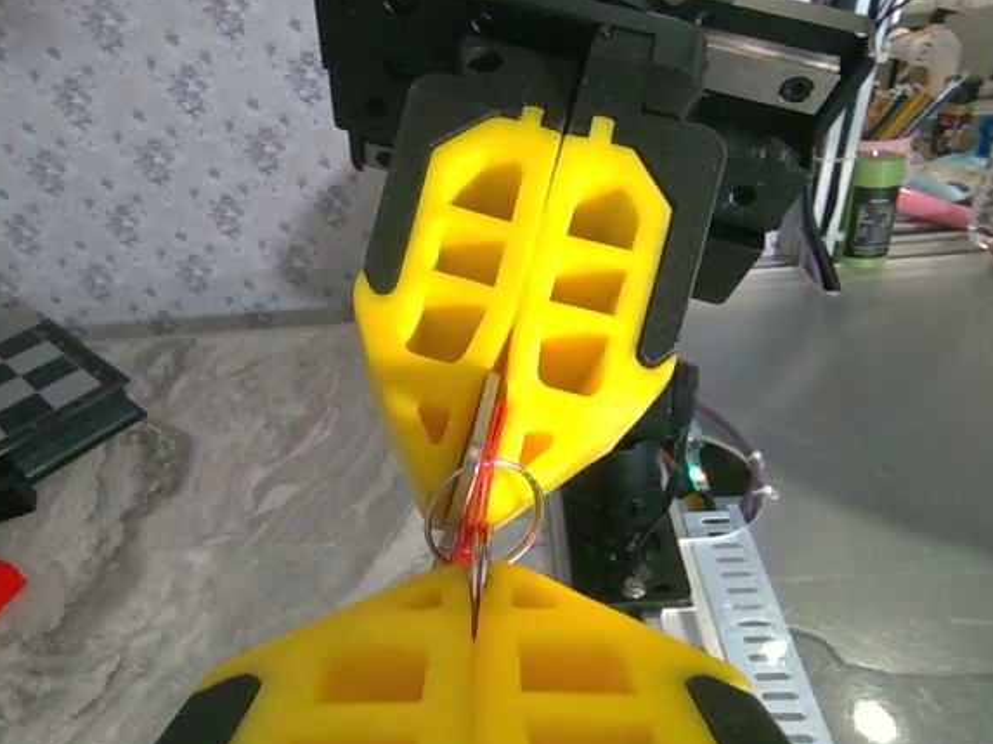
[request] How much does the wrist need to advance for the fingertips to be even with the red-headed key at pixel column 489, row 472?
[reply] ~0.011 metres
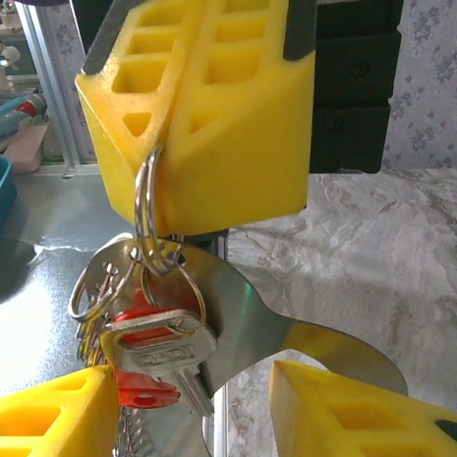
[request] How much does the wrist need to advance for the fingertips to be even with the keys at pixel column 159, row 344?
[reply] ~0.019 metres
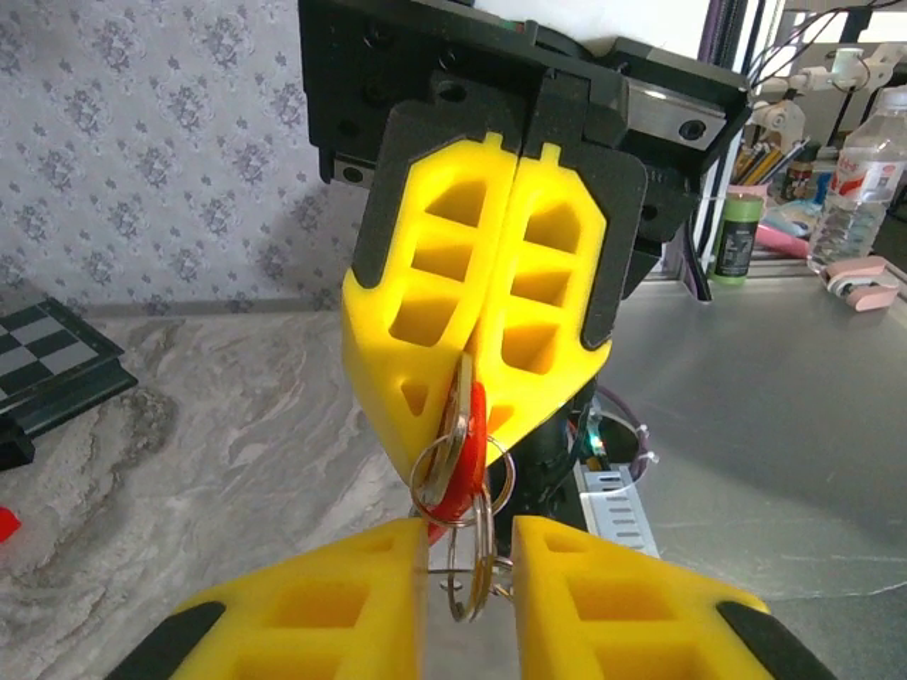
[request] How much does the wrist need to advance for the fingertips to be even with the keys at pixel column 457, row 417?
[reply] ~0.009 metres
